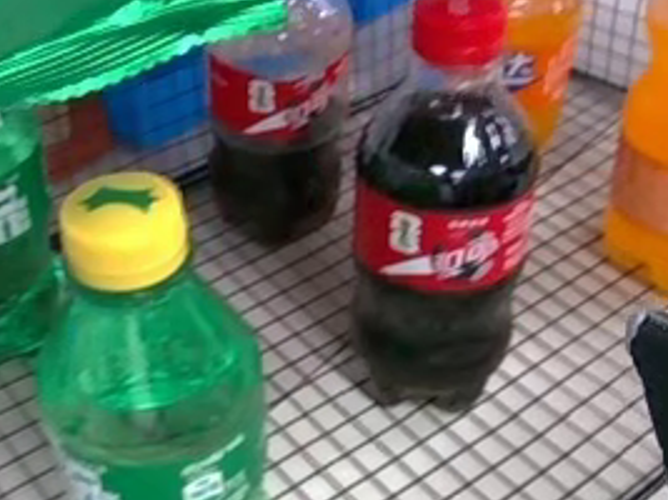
Q: From where this photo was taken, how far away is the point at (x=273, y=233)? Give it in m.
A: 0.448 m
Q: Say the depth of the point at (x=451, y=93). Give it in m.
A: 0.317 m
Q: Depth-wise, which is further back, the point at (x=283, y=61) or the point at (x=108, y=303)?
A: the point at (x=283, y=61)
Q: For this photo, is the point at (x=514, y=196) or the point at (x=511, y=426) closer to the camera?
A: the point at (x=514, y=196)
